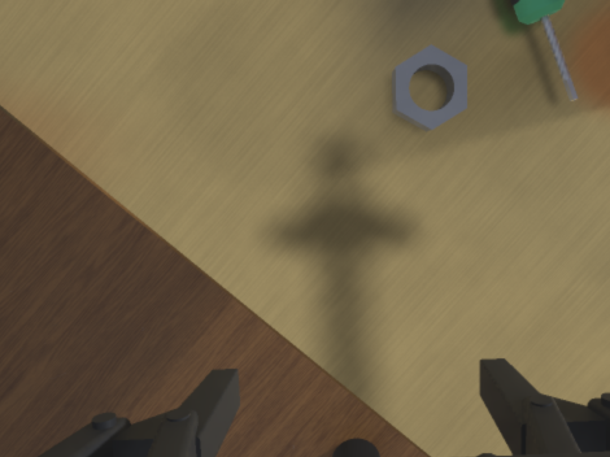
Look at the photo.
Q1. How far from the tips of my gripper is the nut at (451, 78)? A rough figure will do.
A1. 15 cm

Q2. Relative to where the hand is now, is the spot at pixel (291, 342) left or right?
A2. left

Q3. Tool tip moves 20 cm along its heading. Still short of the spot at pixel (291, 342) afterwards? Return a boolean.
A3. false

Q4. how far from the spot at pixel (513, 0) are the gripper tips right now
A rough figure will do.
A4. 19 cm

